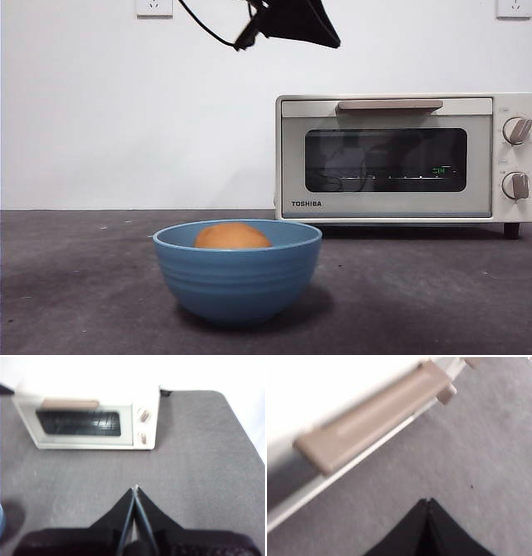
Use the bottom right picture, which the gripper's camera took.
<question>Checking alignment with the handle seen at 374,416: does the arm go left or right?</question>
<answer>left</answer>
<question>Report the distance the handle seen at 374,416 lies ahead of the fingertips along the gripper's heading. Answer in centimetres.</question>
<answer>10.7</answer>
